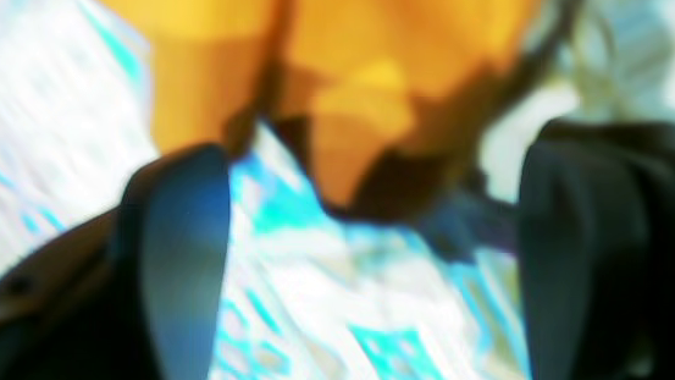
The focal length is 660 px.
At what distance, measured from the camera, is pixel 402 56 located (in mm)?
126

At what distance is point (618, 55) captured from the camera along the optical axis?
3.87 inches

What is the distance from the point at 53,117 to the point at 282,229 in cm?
10.7

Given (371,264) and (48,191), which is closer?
(371,264)

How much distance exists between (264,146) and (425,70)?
0.06 m

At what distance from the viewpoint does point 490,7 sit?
0.356ft

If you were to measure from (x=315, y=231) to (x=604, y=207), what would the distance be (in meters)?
0.11

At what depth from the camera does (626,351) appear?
0.250 ft

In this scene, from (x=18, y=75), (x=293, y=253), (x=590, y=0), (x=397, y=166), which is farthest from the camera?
(x=18, y=75)

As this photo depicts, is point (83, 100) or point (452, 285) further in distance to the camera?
point (83, 100)

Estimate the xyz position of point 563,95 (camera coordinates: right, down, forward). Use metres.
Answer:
(0.038, -0.015, 0.108)

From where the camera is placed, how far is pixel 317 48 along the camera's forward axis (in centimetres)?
14.0

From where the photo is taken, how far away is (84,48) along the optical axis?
20.3cm

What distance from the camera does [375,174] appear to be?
0.489 ft

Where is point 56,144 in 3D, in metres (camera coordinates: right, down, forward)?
(-0.101, -0.016, 0.252)

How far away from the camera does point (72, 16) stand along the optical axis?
199mm

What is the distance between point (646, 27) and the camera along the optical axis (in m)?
0.09

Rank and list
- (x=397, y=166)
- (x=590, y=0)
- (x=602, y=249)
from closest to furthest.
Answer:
(x=602, y=249)
(x=590, y=0)
(x=397, y=166)

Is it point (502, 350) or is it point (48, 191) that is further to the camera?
point (48, 191)

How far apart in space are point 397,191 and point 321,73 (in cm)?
3.0

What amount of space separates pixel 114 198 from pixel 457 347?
0.14m

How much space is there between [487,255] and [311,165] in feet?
0.16

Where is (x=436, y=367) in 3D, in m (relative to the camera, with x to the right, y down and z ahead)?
(0.026, 0.047, 0.170)
